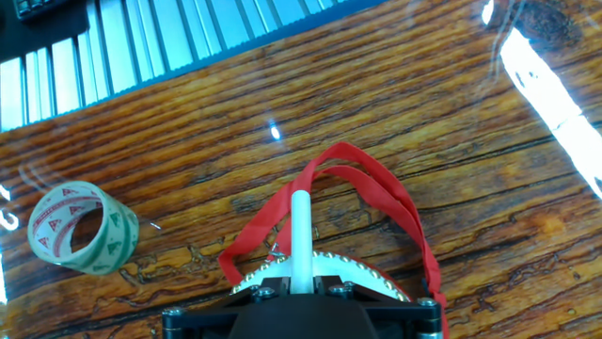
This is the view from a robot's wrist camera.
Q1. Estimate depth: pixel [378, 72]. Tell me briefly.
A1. 0.517 metres or so.

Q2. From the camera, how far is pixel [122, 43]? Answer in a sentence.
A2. I'd estimate 0.597 metres.

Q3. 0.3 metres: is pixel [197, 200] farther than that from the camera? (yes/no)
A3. Yes.

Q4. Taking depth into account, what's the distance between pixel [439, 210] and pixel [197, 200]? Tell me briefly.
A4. Best guess: 0.266 metres.

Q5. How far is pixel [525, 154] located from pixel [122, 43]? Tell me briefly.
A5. Somewhere around 0.534 metres.

